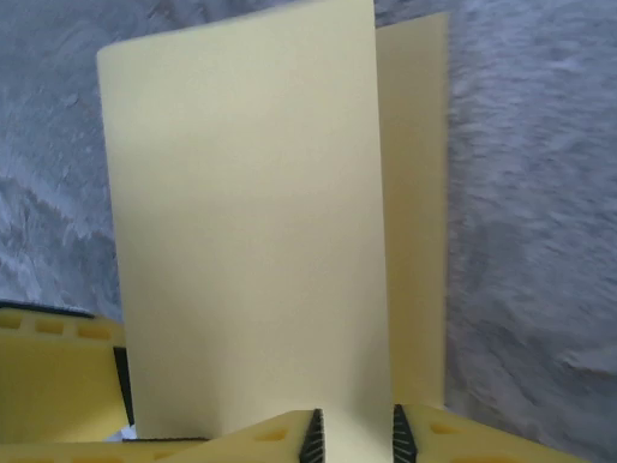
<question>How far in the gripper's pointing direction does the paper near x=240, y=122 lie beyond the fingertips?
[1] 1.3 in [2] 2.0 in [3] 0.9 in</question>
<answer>1</answer>
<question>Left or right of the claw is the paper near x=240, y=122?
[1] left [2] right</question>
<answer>1</answer>
